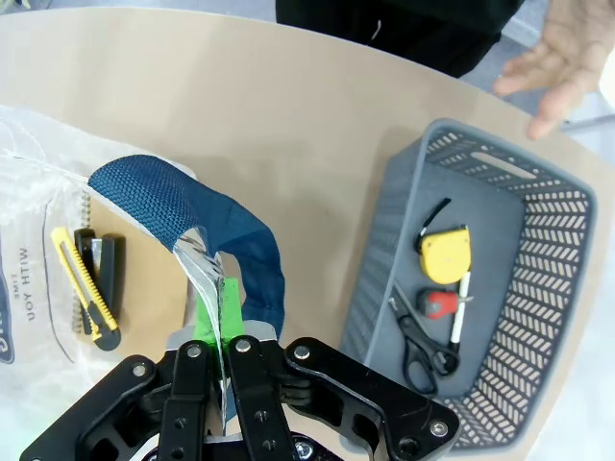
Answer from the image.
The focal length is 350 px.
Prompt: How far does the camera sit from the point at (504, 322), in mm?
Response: 348 mm

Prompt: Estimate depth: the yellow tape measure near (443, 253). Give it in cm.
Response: 33.2 cm

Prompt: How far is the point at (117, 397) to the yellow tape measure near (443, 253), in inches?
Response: 12.4 in

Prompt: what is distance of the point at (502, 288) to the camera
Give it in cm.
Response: 35.9 cm

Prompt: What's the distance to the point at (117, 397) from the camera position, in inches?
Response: 3.2 in

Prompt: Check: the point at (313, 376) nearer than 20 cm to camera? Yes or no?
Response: Yes

